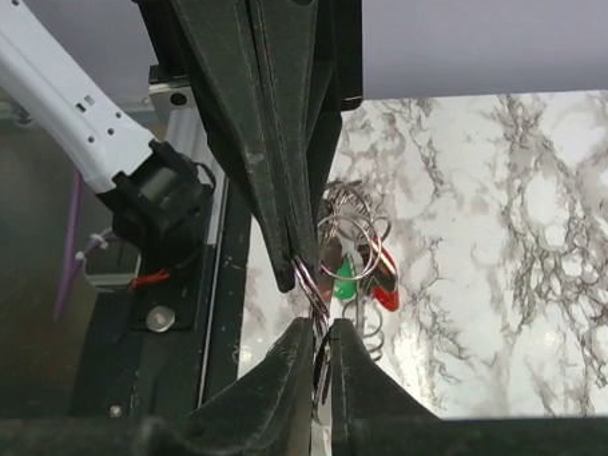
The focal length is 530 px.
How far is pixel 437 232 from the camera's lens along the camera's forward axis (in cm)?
60.0

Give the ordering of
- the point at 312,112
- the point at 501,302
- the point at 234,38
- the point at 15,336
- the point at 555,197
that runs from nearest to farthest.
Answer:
the point at 234,38
the point at 312,112
the point at 501,302
the point at 15,336
the point at 555,197

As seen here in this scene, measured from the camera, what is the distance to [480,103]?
2.379 feet

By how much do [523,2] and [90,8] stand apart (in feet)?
1.81

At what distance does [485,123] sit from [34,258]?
591 mm

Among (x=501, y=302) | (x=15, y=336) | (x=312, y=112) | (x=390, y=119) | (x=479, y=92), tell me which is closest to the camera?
(x=312, y=112)

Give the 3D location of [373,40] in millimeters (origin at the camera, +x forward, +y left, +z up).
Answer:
(720, -95, 252)

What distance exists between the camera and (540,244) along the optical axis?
1.885 feet

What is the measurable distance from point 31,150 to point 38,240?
0.17 m

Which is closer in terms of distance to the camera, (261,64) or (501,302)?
(261,64)

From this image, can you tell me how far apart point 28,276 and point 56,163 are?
178 millimetres

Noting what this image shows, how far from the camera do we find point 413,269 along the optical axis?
57.3 cm

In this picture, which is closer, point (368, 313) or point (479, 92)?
point (368, 313)

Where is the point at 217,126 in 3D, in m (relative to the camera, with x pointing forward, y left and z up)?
(0.182, 0.029, 0.034)

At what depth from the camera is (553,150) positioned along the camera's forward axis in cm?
65.9

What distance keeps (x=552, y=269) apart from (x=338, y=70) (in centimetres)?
45.8

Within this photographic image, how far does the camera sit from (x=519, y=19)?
0.69m

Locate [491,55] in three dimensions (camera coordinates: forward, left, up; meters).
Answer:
(0.731, -0.263, 0.241)

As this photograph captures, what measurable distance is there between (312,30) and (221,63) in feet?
0.09

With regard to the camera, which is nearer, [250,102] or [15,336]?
[250,102]

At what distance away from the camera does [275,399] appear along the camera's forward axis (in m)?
0.10

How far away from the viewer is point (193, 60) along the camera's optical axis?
0.541 feet

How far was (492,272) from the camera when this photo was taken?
1.835 ft
